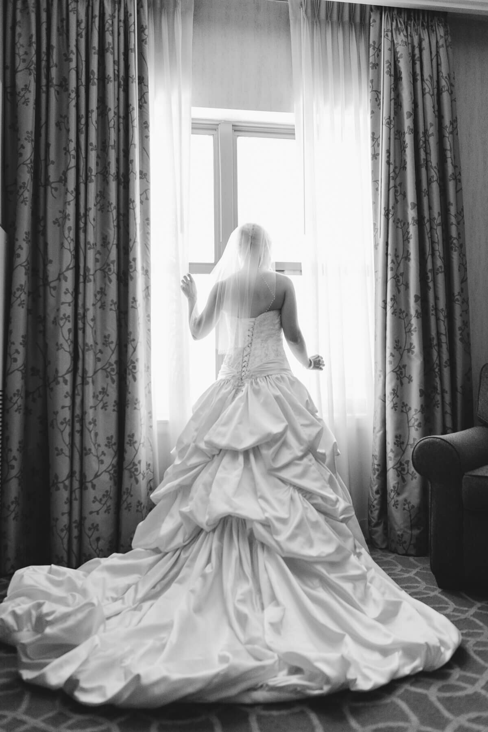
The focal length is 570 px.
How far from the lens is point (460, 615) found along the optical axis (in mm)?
2113

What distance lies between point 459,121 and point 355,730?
3.28 meters

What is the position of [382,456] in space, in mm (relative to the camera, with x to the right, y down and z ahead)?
(755, 492, 3096)

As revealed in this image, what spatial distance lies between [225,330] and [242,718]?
1.42 m

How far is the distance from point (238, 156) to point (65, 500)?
218 cm

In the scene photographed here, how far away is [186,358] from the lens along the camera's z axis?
301 centimetres

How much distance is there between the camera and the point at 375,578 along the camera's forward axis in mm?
2027

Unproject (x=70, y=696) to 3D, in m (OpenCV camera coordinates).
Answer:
(-0.48, 0.91, 1.57)

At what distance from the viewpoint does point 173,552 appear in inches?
82.2

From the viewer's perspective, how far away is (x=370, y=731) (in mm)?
1416

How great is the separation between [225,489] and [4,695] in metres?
0.89

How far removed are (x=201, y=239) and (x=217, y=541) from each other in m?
1.90

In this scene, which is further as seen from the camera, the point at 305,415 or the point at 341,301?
the point at 341,301

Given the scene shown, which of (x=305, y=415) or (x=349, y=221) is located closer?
(x=305, y=415)

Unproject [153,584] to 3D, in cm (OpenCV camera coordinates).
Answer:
(-32, 76, 199)

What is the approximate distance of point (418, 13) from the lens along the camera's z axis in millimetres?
3236

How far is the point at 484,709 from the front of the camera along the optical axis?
1500mm

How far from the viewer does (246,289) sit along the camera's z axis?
2365 mm

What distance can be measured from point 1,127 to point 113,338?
1.14m

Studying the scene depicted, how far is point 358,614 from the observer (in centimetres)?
179

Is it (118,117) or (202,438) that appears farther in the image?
(118,117)
